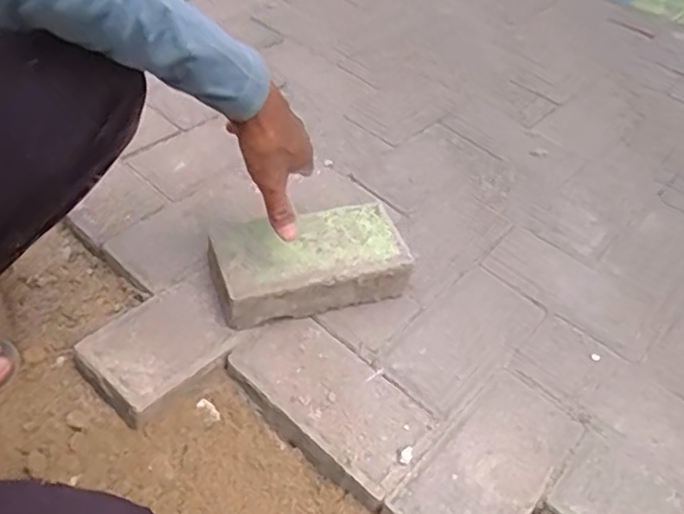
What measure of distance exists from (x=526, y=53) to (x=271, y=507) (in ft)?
3.018

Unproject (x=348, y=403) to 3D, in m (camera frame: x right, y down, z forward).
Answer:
(0.007, 0.147, 0.632)

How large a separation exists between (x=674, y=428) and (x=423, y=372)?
0.861 feet

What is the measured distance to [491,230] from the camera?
81.6 centimetres

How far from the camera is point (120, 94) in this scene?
1.657 ft

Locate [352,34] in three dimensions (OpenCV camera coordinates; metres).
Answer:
(0.019, -0.425, 1.208)

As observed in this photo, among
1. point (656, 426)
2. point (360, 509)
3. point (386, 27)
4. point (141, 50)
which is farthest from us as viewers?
point (386, 27)

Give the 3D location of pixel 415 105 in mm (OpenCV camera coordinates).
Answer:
(117, -242, 1011)

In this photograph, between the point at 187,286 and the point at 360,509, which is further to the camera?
the point at 187,286

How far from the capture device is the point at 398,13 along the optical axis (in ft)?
4.192

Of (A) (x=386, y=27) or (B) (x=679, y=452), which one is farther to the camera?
(A) (x=386, y=27)

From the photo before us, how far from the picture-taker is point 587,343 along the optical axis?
72.4 cm

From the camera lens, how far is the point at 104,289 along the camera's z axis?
28.55 inches

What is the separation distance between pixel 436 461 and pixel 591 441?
16.5cm

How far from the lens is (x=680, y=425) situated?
0.667m

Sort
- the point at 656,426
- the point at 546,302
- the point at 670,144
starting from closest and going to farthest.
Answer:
the point at 656,426 < the point at 546,302 < the point at 670,144

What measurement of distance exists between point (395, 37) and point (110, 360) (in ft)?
2.737

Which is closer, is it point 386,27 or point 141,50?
point 141,50

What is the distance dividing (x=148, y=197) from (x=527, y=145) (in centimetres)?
56.3

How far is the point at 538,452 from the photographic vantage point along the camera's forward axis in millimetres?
624

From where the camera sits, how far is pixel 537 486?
23.58 inches

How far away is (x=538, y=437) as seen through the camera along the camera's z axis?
0.633 meters

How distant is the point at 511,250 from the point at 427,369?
0.217 meters
